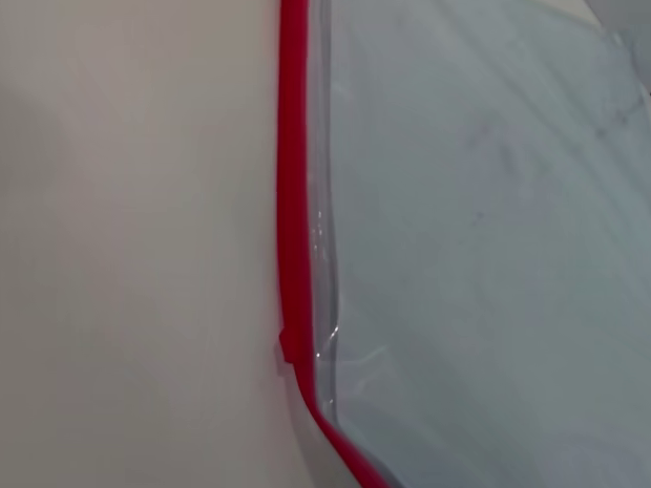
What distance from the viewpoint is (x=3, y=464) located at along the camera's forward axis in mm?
158

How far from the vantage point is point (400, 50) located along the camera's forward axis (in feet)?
0.945

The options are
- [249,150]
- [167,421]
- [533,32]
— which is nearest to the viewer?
[167,421]

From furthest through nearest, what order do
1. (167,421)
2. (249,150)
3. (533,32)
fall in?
1. (533,32)
2. (249,150)
3. (167,421)

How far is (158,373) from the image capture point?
0.183m

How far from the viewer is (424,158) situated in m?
0.268

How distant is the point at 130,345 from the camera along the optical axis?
0.183m

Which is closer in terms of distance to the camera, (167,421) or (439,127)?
(167,421)

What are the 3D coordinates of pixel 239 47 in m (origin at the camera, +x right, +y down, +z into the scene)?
(-0.033, -0.075, 0.245)

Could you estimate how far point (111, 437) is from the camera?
6.76 inches

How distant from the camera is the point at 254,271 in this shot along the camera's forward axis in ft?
0.689

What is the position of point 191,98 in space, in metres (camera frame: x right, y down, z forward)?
(-0.047, -0.052, 0.226)

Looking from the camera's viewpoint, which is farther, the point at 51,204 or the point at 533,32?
the point at 533,32

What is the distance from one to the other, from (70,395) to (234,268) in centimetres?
6.2

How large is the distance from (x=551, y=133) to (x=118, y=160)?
0.696ft

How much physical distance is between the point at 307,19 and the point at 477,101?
8.9 centimetres

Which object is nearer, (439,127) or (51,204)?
(51,204)

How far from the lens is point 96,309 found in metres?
0.183

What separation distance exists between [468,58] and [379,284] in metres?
0.140

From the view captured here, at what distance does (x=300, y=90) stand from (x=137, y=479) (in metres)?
0.153

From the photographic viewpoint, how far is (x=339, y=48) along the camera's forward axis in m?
0.271

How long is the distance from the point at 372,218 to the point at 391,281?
0.026 meters

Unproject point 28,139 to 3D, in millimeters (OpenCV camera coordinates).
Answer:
(-89, -32, 194)
